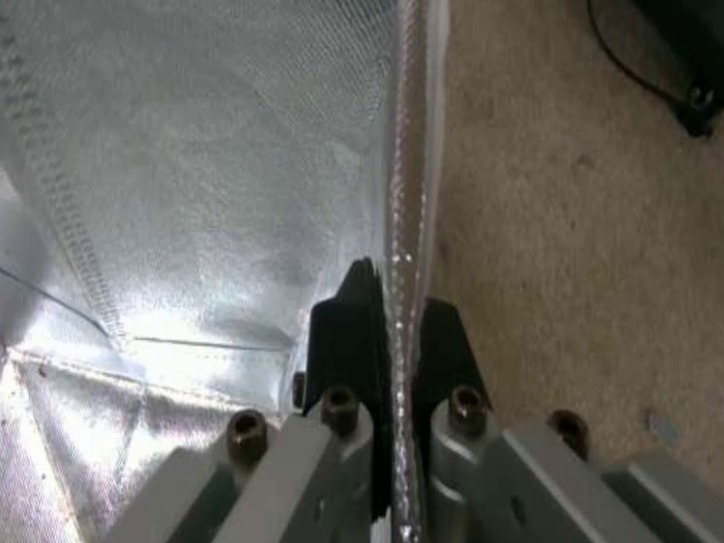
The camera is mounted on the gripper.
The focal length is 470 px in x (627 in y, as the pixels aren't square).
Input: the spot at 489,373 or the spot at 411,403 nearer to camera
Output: the spot at 411,403
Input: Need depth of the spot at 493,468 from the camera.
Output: 8.5 cm
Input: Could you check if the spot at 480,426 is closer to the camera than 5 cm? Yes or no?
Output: no
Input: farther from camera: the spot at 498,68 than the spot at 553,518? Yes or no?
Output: yes
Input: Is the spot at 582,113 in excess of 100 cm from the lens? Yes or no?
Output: no
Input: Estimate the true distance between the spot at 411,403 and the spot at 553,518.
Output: 3.5 cm
